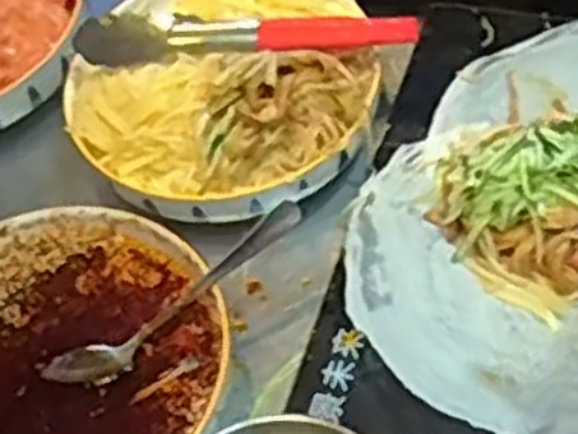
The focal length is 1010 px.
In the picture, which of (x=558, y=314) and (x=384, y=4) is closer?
(x=558, y=314)

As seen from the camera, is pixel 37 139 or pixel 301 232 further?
pixel 37 139

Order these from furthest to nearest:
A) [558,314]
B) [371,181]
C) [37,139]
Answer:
[37,139] > [371,181] > [558,314]

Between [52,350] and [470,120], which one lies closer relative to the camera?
[52,350]

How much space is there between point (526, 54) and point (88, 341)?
0.380m

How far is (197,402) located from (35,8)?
1.233ft

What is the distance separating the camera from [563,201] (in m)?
0.618

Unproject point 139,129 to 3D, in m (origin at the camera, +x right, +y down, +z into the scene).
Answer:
(-0.101, -0.059, 0.693)

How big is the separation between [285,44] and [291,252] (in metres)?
0.144

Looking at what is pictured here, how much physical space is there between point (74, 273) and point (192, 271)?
8.4cm

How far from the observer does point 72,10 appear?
0.822 metres

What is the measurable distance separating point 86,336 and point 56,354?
0.021 meters

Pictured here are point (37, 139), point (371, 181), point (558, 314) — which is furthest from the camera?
point (37, 139)

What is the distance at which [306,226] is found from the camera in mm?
711

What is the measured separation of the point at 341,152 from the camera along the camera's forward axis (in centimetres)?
69.3

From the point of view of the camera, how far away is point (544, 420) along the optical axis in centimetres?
58.3

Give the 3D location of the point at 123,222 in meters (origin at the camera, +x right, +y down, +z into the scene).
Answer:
(-0.110, 0.004, 0.677)

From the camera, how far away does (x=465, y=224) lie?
647 mm

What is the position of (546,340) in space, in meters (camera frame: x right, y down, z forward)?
(0.158, 0.076, 0.613)

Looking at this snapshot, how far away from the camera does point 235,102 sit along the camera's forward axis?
0.672m

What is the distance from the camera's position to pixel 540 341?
2.010 ft

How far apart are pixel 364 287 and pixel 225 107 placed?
5.90 inches

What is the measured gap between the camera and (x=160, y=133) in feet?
2.256
